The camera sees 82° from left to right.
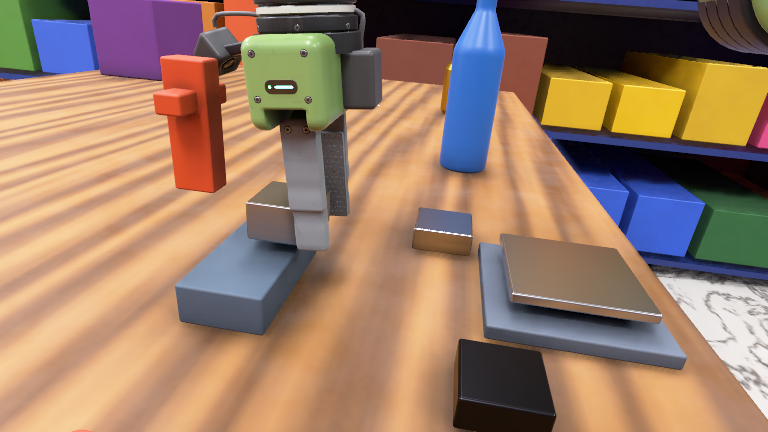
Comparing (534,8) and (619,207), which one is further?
(534,8)

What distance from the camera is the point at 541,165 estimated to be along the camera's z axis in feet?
2.359

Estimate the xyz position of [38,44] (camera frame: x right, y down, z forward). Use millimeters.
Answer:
(-1759, -873, 2261)

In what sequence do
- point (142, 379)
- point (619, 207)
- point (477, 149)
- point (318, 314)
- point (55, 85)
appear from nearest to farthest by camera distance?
point (142, 379)
point (318, 314)
point (477, 149)
point (55, 85)
point (619, 207)

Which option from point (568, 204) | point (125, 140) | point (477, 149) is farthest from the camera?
point (125, 140)

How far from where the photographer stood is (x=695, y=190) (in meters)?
2.295

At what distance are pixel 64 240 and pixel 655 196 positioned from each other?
2.297m

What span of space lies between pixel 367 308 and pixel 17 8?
282.6 cm

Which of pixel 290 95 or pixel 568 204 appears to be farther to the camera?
pixel 568 204

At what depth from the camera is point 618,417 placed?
0.253 metres

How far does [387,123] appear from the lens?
92.2cm

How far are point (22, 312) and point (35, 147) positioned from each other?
42.5 centimetres

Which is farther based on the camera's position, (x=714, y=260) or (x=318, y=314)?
(x=714, y=260)

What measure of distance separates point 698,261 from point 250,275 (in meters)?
2.490

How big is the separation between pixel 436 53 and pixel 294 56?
6.140ft

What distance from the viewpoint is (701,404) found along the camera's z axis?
0.876 ft

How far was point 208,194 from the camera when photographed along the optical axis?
506 mm

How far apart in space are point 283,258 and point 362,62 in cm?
15.0

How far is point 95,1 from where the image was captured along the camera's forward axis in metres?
1.131

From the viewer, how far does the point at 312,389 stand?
255 mm

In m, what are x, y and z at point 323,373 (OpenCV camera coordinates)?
(-0.036, 0.095, 0.267)

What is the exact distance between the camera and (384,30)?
9.632 feet

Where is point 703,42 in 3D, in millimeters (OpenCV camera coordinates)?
(1926, -1046, 2676)
